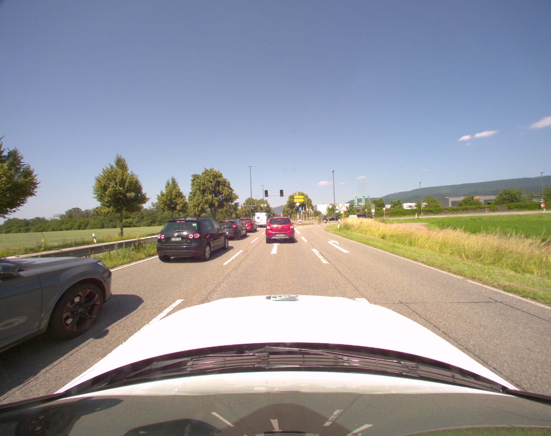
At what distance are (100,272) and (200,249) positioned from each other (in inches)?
160

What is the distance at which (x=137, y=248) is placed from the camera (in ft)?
28.0

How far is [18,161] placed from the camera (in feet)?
53.1

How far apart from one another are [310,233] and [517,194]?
7774 centimetres

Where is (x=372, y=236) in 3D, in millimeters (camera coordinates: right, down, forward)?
(6524, 1390, 14468)

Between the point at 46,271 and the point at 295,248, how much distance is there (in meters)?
8.29

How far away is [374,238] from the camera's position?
44.4ft

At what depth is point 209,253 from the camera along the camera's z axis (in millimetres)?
7663

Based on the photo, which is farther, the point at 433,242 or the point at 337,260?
the point at 433,242

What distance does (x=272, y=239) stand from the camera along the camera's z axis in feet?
41.1

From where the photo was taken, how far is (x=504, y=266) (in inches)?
247

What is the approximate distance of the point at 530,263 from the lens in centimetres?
571

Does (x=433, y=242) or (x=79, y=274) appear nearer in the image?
(x=79, y=274)

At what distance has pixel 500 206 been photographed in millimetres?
59310

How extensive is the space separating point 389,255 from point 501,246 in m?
3.49

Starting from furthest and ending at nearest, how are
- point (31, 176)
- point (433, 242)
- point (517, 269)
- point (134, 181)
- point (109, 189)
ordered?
point (134, 181) > point (109, 189) > point (31, 176) > point (433, 242) > point (517, 269)

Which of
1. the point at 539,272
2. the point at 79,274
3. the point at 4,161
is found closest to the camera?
the point at 79,274

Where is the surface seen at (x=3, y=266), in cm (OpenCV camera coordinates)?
(-294, 52, 220)

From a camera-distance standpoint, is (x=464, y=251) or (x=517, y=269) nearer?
(x=517, y=269)

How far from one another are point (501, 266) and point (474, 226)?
64.8 ft

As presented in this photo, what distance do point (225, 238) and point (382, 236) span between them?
10153mm

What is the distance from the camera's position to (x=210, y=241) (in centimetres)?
778

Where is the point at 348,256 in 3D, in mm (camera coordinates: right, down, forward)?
(2592, 1471, 7750)
